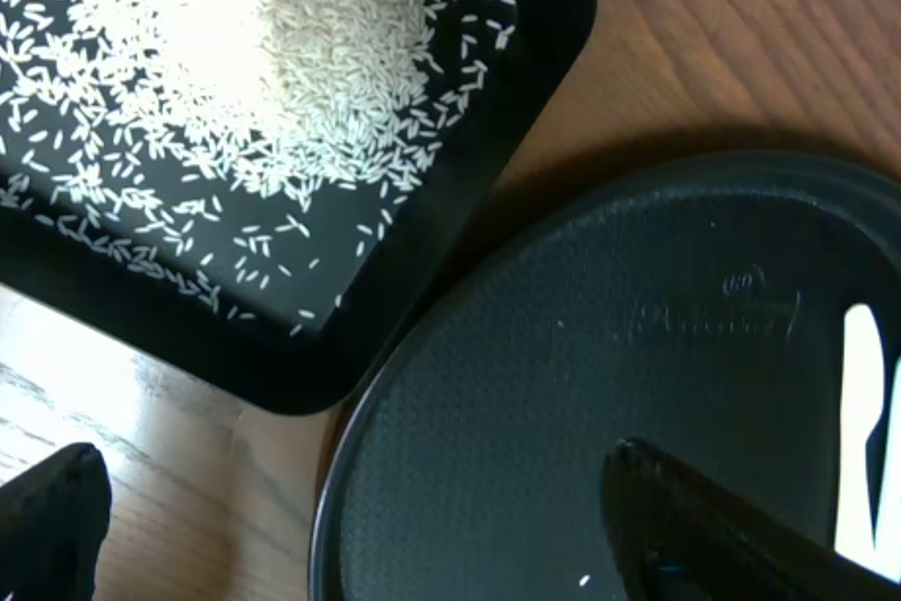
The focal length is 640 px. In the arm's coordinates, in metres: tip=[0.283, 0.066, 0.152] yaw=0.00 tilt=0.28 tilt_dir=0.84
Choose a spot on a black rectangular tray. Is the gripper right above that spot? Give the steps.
Black rectangular tray: pixel (294, 374)
Going straight down, the gripper lands at: (276, 235)
Error right in the picture ≈ 0.005 m
Error up in the picture ≈ -0.053 m
Picture right, in the arm's axes = (cos(yaw), sin(yaw)) = (cos(0.00), sin(0.00)) = (1.000, 0.000)
Picture up, in the arm's axes = (-sin(yaw), cos(yaw)) = (0.000, 1.000)
Move = error right * picture right + error up * picture up = 0.005 * (1.000, 0.000) + (-0.053) * (0.000, 1.000) = (0.005, -0.053) m
New position = tip + move = (0.283, 0.066) + (0.005, -0.053) = (0.288, 0.013) m
Distance to move = sqrt(0.005^2 + (-0.053)^2) = 0.053 m
Lined up (within 0.02 m)? 0.053 >= 0.02, so no
